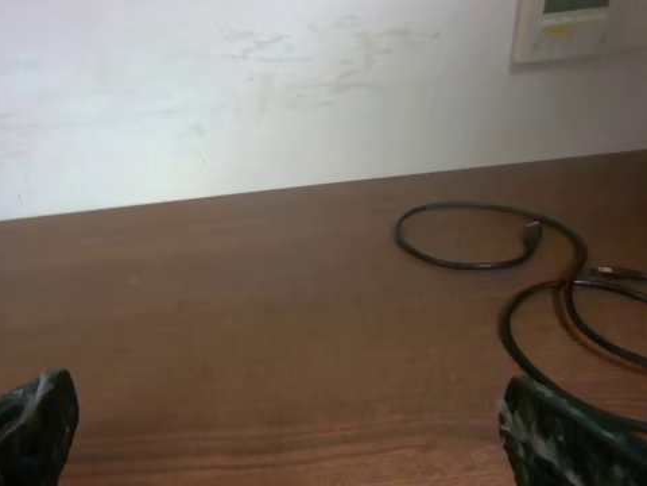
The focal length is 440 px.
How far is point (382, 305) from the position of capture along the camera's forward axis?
1.282 feet

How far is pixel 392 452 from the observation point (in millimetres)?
269

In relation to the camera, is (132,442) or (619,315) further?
(619,315)

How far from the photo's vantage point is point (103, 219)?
0.578 meters

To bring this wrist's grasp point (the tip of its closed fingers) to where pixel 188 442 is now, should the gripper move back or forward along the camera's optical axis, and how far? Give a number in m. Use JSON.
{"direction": "forward", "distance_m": 0.185}

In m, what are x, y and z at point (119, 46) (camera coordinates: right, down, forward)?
(-0.249, -0.239, 0.512)

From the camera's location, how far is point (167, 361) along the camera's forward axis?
34.4 centimetres

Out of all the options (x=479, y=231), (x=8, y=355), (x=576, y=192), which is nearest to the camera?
(x=8, y=355)

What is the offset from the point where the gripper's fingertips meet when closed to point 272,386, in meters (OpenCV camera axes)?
(-0.030, 0.070, 0.223)

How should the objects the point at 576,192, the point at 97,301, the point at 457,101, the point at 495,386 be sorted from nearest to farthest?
the point at 495,386 → the point at 97,301 → the point at 576,192 → the point at 457,101

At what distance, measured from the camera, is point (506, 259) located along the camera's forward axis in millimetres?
444

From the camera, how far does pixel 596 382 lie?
30.8cm

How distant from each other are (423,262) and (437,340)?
113 mm

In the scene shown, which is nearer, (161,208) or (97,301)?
(97,301)

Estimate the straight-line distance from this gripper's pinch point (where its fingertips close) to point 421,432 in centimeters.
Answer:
21.5

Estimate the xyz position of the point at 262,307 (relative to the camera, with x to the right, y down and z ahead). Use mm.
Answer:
(-57, 59, 399)

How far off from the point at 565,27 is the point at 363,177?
1.013ft

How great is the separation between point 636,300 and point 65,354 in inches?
18.99

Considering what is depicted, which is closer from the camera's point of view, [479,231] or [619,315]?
[619,315]

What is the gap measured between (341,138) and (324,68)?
3.75 inches

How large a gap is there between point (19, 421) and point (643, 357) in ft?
1.230

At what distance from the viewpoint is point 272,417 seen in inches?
11.59

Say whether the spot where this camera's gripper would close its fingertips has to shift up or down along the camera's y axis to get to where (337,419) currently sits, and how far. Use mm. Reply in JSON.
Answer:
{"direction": "down", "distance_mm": 82}

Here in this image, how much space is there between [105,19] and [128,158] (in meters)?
0.171

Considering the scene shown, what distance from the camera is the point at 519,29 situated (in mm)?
557

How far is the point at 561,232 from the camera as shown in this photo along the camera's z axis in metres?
0.482

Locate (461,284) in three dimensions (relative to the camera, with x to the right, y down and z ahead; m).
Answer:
(0.126, 0.038, 0.412)
